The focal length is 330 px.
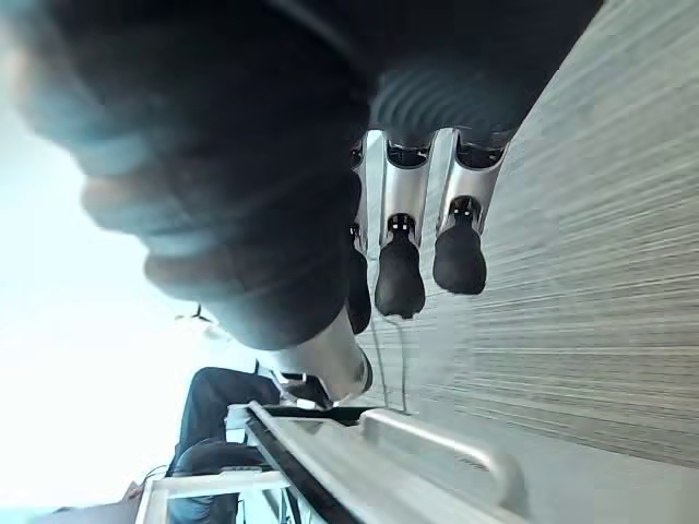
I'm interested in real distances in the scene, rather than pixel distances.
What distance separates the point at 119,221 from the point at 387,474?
0.097m

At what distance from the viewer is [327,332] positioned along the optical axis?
0.080 meters

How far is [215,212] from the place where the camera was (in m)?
0.067

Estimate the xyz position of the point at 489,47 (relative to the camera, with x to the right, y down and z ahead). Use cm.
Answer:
(2.0, -3.0, 4.3)

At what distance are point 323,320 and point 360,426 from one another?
89 millimetres

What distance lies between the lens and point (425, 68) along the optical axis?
4.9 cm

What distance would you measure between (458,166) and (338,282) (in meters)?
0.097

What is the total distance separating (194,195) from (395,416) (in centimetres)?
12.2

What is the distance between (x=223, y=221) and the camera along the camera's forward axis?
0.068 m

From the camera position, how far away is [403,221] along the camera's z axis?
0.441ft

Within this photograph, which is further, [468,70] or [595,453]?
[595,453]

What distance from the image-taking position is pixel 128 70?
0.157ft

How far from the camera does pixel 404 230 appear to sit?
0.439 ft

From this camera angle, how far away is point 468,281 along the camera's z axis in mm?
117

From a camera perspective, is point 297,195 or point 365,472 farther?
point 365,472

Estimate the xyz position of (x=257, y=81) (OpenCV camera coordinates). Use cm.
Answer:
(-1.5, -3.4, 5.8)
